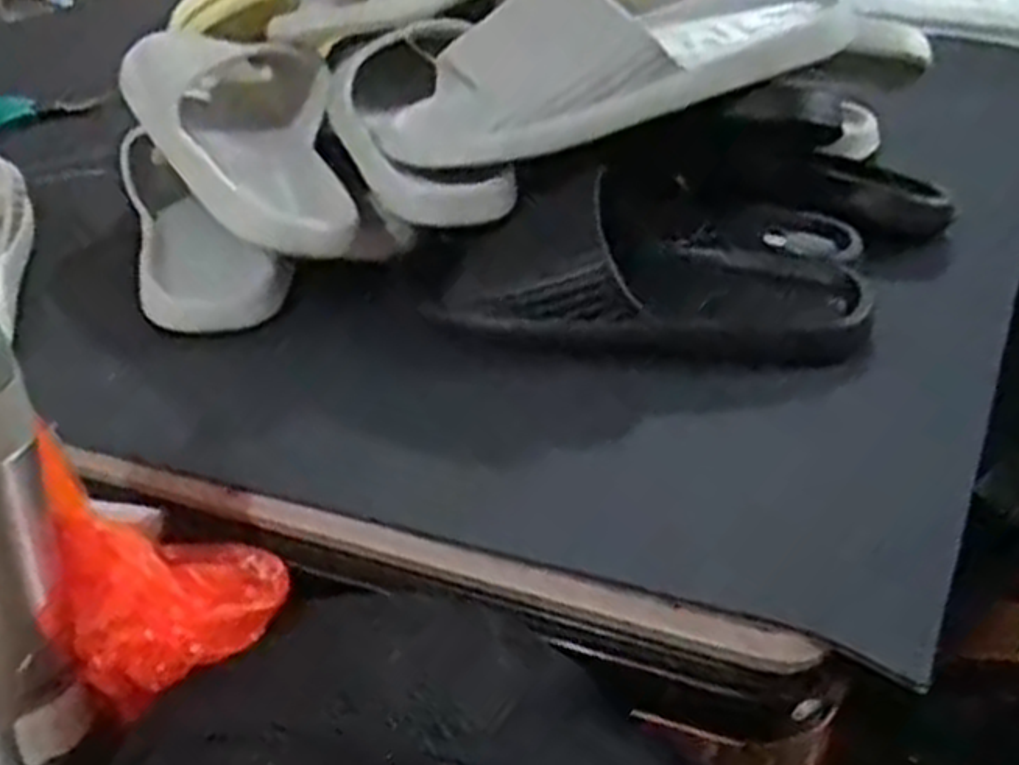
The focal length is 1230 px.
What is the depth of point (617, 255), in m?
0.644
